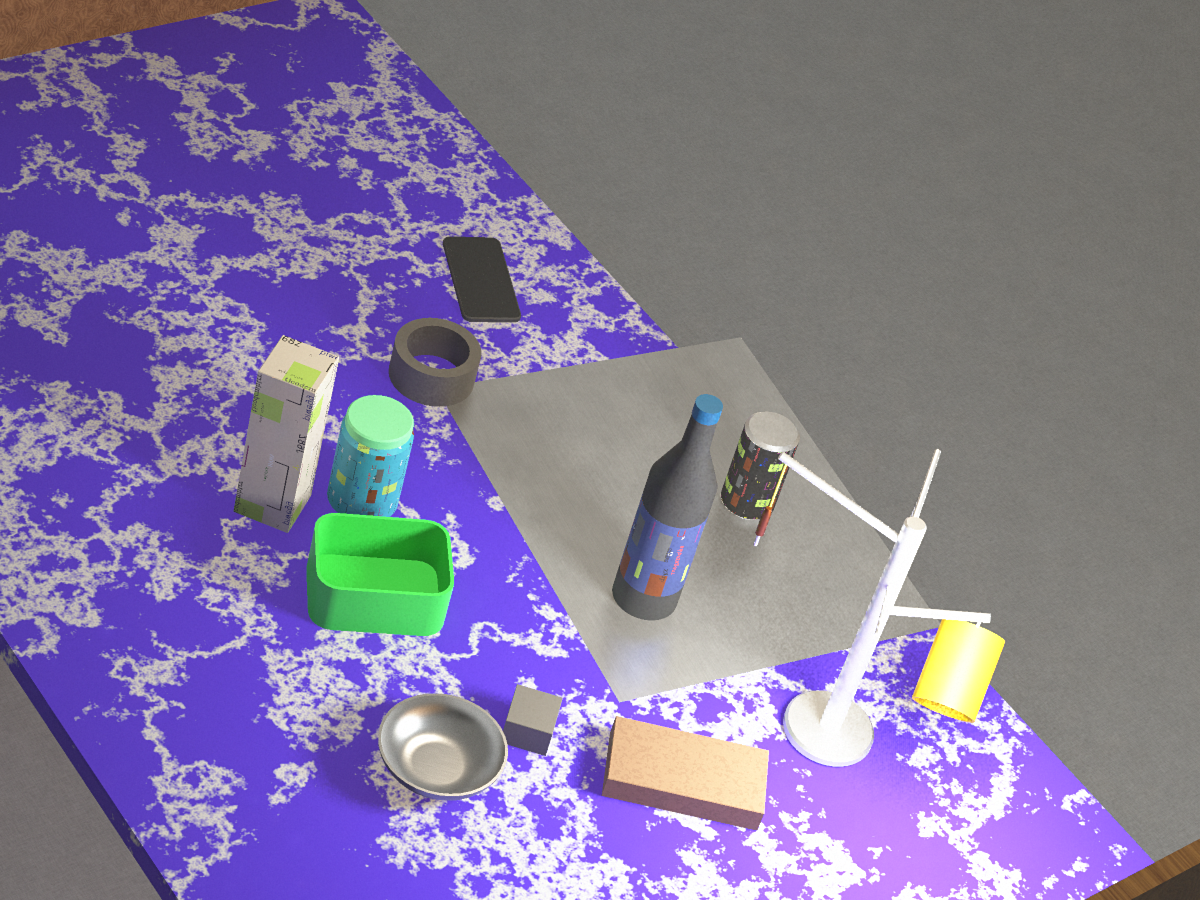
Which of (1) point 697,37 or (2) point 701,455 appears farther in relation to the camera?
(1) point 697,37

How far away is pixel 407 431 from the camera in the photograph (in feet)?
9.597

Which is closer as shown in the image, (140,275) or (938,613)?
(938,613)

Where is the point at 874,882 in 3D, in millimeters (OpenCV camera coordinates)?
(287, 453, 2783)

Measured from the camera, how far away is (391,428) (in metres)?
2.923

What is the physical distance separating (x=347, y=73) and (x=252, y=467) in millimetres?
865

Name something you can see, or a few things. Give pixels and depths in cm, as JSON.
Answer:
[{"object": "can", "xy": [759, 464], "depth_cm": 307.1}, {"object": "bowl", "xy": [442, 746], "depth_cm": 278.2}]

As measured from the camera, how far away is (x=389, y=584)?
9.622 feet

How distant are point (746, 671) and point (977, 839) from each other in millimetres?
315

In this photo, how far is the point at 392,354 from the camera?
10.383ft

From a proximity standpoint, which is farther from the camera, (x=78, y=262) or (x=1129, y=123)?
(x=1129, y=123)

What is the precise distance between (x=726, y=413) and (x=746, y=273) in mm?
1616

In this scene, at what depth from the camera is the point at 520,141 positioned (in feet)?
16.372

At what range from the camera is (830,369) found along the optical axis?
470.8 cm

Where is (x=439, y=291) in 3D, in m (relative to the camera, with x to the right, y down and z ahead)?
(-0.200, -0.197, 3.312)

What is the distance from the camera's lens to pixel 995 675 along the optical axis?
4250 millimetres

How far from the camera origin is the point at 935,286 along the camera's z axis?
494.8 centimetres

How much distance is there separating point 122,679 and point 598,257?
2173 millimetres
